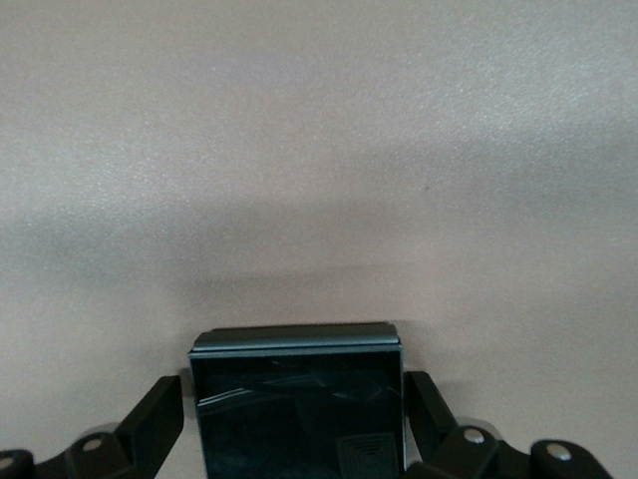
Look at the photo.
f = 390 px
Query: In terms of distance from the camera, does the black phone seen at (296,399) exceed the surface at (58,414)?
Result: No.
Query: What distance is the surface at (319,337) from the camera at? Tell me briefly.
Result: The z-distance from the camera to the surface at (319,337) is 12.9 centimetres.
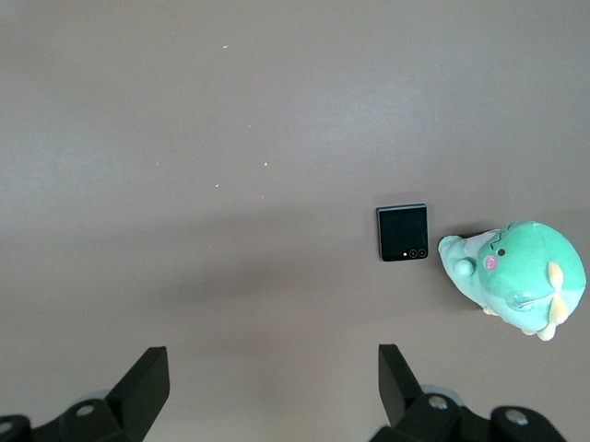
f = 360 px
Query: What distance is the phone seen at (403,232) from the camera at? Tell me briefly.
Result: The z-distance from the camera to the phone seen at (403,232) is 53.9 centimetres.
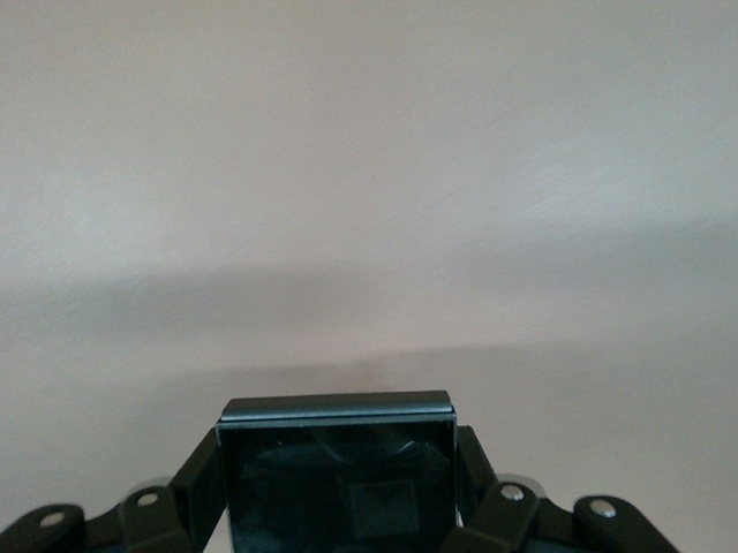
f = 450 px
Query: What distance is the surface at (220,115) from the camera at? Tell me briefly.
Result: The z-distance from the camera to the surface at (220,115) is 21.4 centimetres.
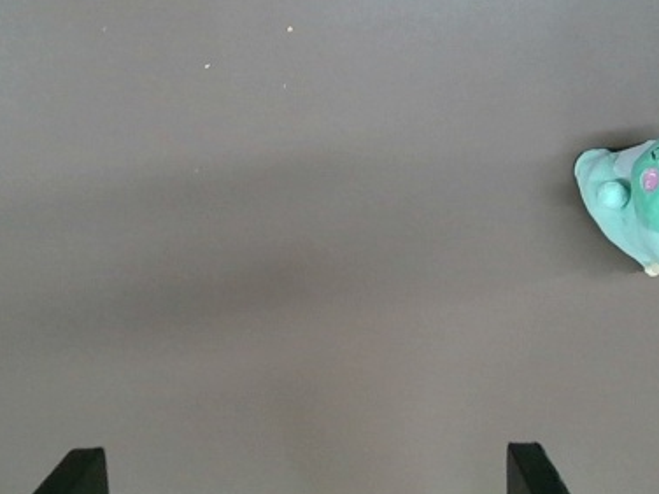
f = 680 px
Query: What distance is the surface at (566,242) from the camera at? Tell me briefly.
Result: The z-distance from the camera to the surface at (566,242) is 64.5 centimetres.
